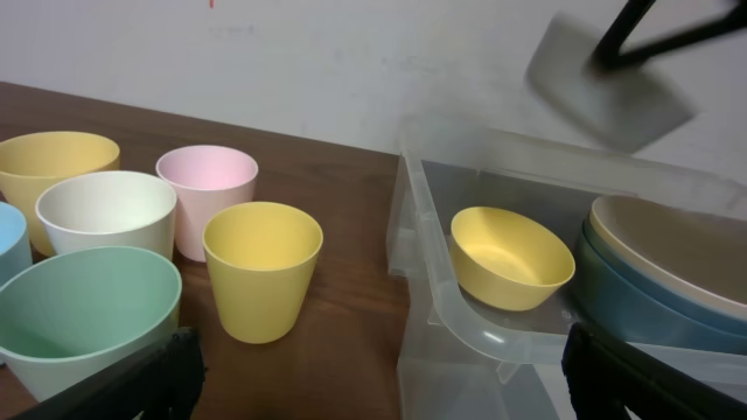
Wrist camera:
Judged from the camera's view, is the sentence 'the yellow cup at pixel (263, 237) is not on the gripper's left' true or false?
false
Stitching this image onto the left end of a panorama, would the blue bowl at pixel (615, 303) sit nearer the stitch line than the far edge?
yes
